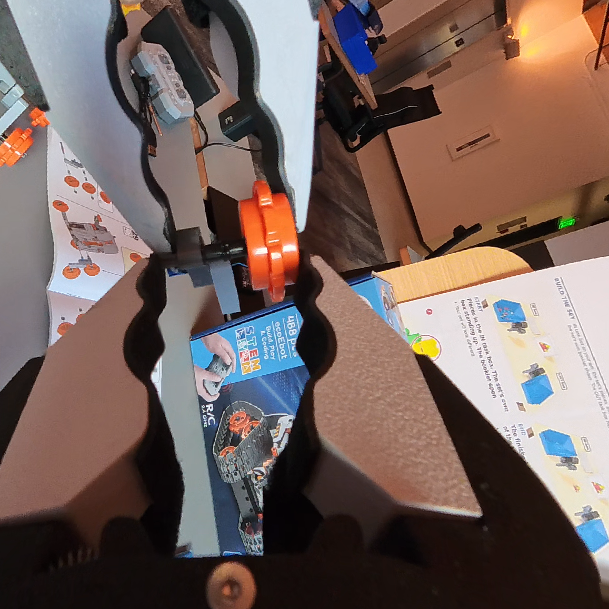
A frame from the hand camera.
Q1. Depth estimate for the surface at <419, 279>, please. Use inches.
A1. 19.7 inches from the camera.

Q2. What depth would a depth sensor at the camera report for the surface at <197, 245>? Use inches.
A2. It's roughly 5.4 inches from the lens.

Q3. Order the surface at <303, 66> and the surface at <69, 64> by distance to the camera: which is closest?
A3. The surface at <69, 64>, I think.

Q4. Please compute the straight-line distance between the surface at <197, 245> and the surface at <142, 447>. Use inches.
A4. Estimated: 3.2 inches.

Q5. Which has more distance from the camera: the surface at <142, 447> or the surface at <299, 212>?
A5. The surface at <299, 212> is further away.

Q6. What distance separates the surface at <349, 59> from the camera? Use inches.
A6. 87.4 inches, roughly.

